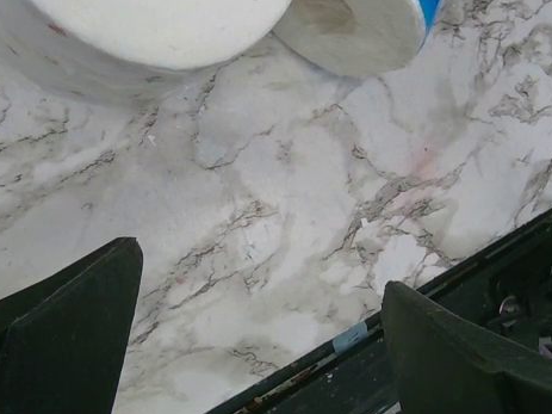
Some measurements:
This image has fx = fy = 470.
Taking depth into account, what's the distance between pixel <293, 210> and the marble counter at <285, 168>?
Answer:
Estimated: 1.1 in.
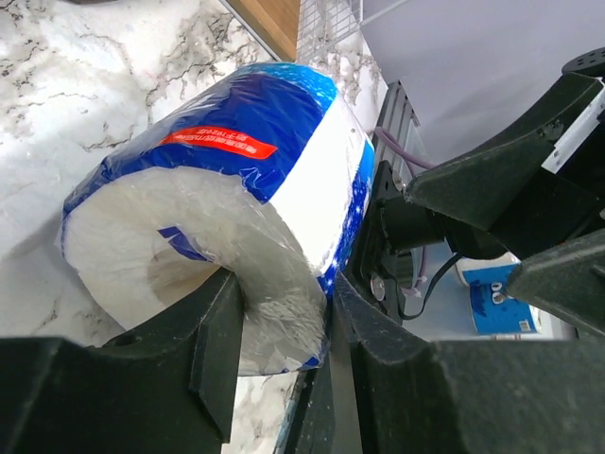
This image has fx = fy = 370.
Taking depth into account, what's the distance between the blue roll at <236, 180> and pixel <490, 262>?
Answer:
Estimated: 25.8 in.
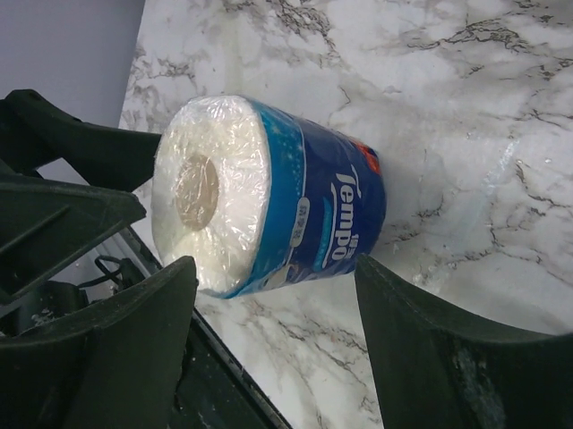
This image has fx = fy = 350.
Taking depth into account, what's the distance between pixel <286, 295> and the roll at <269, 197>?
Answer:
Estimated: 6.3 in.
